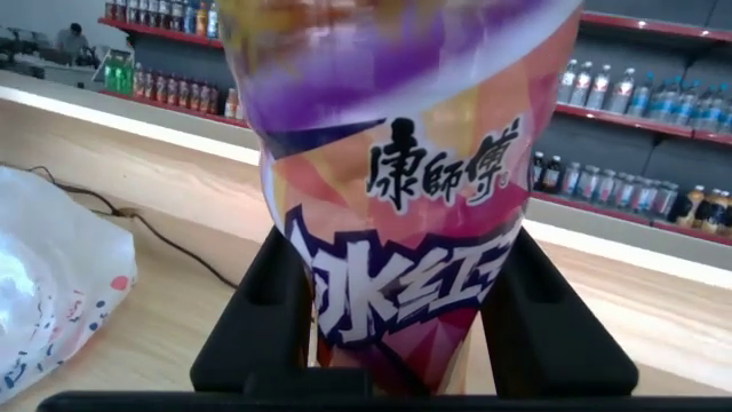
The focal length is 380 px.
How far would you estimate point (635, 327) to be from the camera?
0.43 m

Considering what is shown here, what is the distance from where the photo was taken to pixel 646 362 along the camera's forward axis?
1.437 ft

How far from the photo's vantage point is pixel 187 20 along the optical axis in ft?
6.62

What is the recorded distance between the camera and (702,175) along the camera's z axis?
1735mm

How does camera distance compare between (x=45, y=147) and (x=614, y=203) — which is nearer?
(x=45, y=147)

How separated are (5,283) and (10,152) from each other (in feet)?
1.92

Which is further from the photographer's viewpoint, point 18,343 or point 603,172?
point 603,172

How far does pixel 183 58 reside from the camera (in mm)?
2272

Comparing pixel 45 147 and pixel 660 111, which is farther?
pixel 660 111

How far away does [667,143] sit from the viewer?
173.4cm

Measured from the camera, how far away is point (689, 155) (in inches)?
67.90

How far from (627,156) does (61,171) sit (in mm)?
2146

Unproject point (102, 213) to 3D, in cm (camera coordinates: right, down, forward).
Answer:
(-42.7, 0.7, 59.8)

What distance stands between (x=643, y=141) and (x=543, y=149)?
43.9 centimetres

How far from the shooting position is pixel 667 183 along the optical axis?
167.7cm

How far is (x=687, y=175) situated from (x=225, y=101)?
244.9 cm

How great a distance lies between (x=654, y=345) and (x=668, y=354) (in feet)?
0.06

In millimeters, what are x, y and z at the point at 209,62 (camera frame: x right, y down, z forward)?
(-944, -885, 2233)

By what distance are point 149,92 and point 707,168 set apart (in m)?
2.91

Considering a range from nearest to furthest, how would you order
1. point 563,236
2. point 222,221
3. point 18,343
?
point 18,343 < point 563,236 < point 222,221

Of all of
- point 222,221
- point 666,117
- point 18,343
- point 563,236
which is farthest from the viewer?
point 666,117

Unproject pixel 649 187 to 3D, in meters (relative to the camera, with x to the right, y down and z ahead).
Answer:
(1.259, -0.097, 1.647)

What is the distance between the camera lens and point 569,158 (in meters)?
1.86
